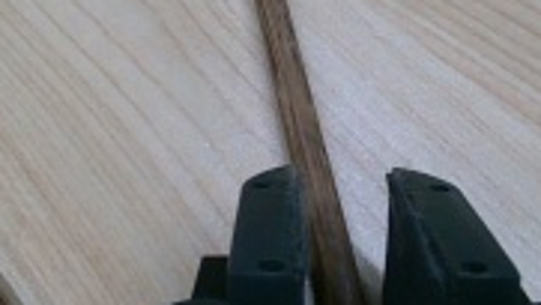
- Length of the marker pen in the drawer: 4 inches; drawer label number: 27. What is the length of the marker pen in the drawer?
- The marker pen in the drawer is 4 inches long.
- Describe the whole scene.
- The camera looks down at a light surface with a wood-grain pattern. A slim, dark brown wooden stick runs from the top edge down to the bottom, passing between two black gripper fingers. A small bit of something brown also shows in the bottom left corner.
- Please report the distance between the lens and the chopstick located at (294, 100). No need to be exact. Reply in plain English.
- Maybe 13cm.
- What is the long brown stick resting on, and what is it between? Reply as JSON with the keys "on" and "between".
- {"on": "light wood-grain surface", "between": "two black gripper fingers"}
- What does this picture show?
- A thin brown wooden stick lies on a pale wood-grain surface, with two dark gripper fingers at the bottom of the view.
